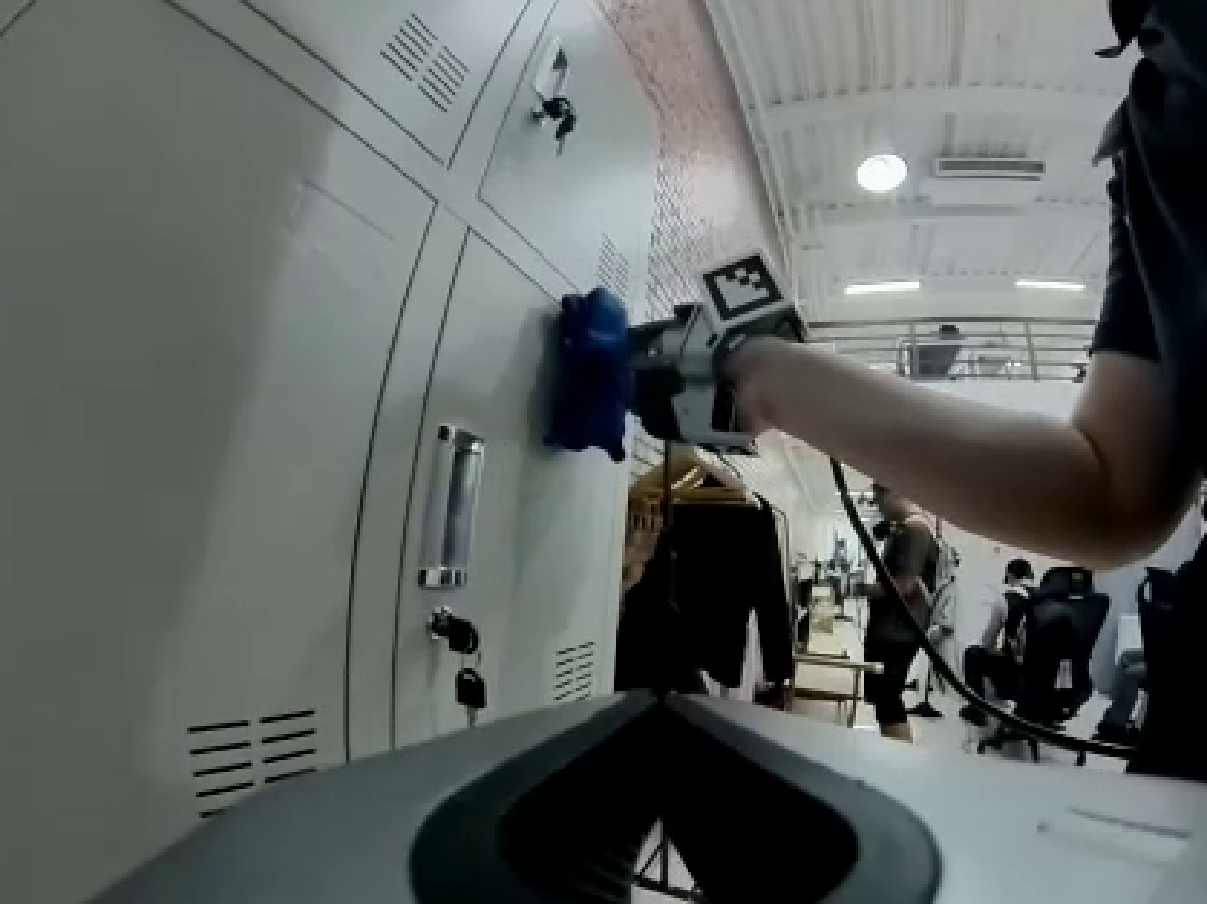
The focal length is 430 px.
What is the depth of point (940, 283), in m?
4.563
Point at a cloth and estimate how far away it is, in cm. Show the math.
Location: (591, 372)
Opposite edges: (586, 448), (600, 287)
Apparent span = sqrt((600 - 586)**2 + (448 - 287)**2) = 162 px
True span ~ 14.3 cm
Distance = focal length * true span / apparent span = 430 * 14.3 / 162 = 38.0 cm
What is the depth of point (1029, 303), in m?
4.112
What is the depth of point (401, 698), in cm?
22.8
